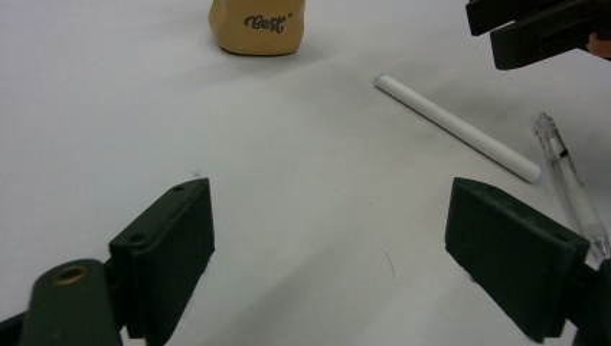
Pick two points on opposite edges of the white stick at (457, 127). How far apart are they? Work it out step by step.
Physical size ≈ 14.4 cm
Edges: (376, 78), (538, 177)
Size in pixels = √((538 - 376)² + (177 - 78)²) = 190 px
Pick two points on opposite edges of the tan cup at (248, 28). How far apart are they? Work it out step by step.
Physical size ≈ 7.9 cm
Edges: (211, 28), (303, 28)
Size in pixels = 303 - 211 = 92 px
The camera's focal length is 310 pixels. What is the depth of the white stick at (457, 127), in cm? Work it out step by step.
Distance = focal length · physical size / size in pixels = 310 · 14.4 / 190 = 23.5 cm
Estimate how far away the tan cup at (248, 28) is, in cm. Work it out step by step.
Distance = focal length · physical size / size in pixels = 310 · 7.9 / 92 = 26.6 cm
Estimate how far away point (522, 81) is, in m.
0.34
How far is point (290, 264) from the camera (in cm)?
15.5
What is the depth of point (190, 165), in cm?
18.6
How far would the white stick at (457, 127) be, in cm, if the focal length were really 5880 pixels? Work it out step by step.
Distance = focal length · physical size / size in pixels = 5880 · 14.4 / 190 = 445.6 cm
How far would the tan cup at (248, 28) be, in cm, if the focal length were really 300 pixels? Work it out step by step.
Distance = focal length · physical size / size in pixels = 300 · 7.9 / 92 = 25.8 cm
